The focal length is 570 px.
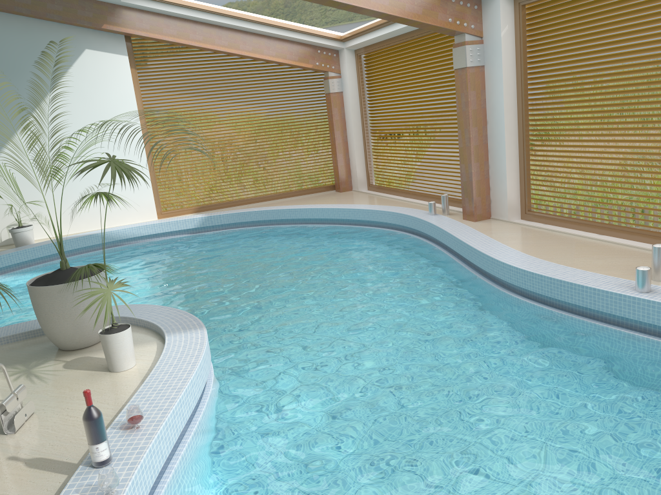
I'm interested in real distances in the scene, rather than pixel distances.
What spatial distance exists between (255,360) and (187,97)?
849 cm

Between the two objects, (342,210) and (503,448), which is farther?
(342,210)

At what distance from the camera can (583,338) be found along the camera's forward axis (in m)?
4.77

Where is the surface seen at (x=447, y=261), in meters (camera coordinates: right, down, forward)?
(1.53, 0.18, 7.48)

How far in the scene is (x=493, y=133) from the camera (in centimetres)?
810

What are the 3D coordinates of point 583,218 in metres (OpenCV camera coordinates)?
(6.56, -0.76, 14.86)

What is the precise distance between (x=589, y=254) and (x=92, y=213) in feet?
30.0

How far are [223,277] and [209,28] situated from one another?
5.85 m

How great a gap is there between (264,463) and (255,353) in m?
1.74

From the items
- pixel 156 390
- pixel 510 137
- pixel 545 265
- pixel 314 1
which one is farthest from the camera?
pixel 510 137

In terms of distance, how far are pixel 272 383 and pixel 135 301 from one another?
3332 mm

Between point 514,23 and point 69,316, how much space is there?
6491mm

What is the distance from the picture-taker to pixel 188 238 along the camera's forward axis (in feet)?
35.9

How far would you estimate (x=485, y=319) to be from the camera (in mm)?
5417

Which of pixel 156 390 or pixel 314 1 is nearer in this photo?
pixel 156 390

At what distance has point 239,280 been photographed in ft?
25.3

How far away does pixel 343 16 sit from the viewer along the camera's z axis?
17.0 metres

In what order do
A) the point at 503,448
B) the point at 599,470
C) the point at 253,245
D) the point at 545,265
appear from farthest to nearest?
1. the point at 253,245
2. the point at 545,265
3. the point at 503,448
4. the point at 599,470

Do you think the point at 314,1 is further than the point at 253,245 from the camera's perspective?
No

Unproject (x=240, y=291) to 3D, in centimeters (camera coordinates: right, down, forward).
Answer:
(-113, 55, 720)

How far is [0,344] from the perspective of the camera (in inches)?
213

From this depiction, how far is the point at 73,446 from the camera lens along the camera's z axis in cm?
349

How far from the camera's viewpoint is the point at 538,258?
628 centimetres
